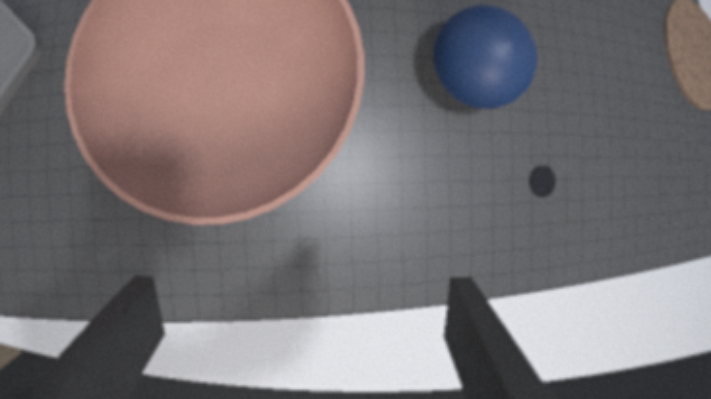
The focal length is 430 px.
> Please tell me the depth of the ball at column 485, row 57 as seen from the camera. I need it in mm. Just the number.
189
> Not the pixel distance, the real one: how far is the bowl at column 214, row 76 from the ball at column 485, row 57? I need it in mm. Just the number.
137
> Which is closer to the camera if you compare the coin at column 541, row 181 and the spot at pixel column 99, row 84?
spot at pixel column 99, row 84
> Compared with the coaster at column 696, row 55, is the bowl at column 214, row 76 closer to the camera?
yep
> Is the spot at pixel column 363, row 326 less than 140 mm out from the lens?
nope
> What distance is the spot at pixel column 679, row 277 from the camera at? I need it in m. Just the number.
0.290
